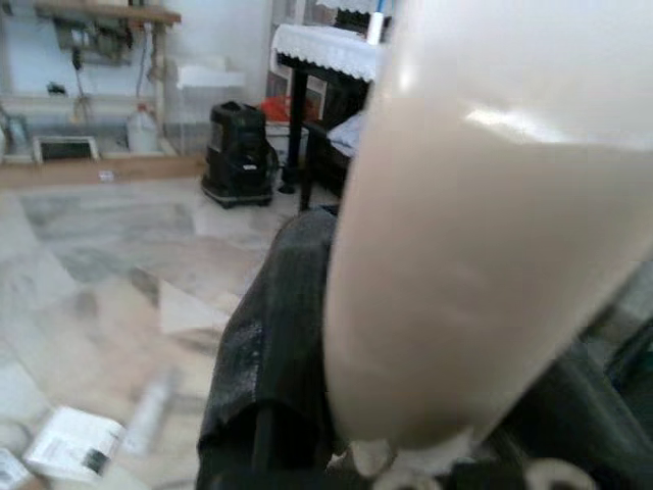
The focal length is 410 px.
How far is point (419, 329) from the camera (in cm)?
7.3
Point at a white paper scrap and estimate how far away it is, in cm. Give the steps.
Pixel: (72, 440)
Endpoints: (41, 428), (107, 462)
Size in pixels = √((107 − 41)² + (462 − 428)²) = 74 px
Real size ≈ 14.7 cm
Depth = focal length × real size ÷ size in pixels = 410 × 14.7 ÷ 74 = 81.4 cm
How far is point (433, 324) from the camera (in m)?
0.073
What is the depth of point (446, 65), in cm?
6.2
